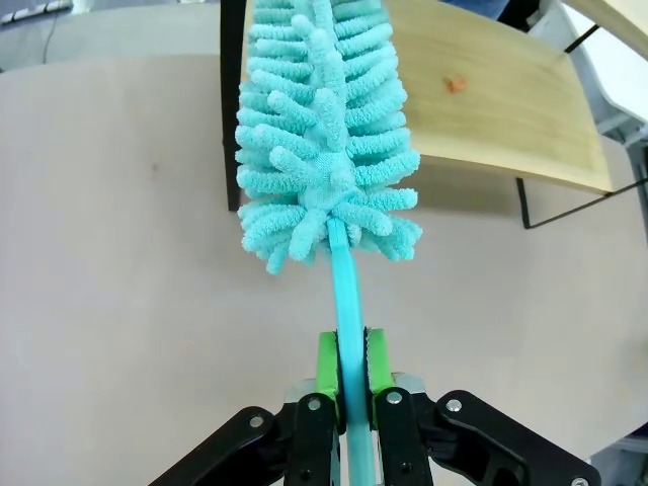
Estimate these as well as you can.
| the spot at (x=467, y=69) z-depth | 0.30 metres. |
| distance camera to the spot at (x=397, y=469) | 0.08 metres. |
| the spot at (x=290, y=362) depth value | 0.37 metres. |
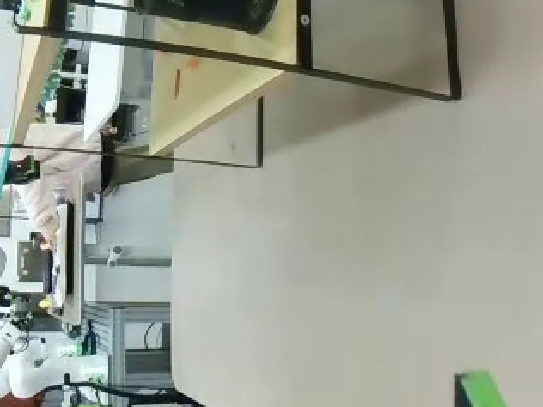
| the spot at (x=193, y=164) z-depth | 1.12 metres. |
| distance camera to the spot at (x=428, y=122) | 0.55 metres. |
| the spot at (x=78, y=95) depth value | 4.43 metres. |
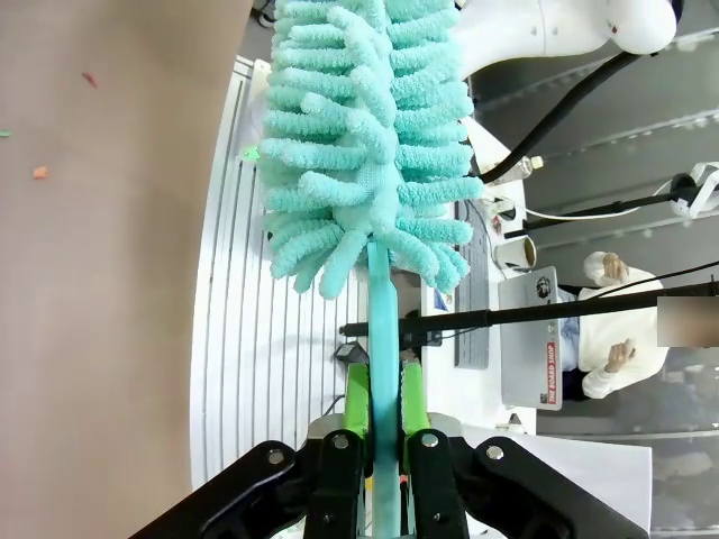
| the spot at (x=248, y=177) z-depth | 0.72 metres. |
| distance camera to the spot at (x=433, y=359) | 0.84 metres. |
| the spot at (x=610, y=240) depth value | 2.07 metres. |
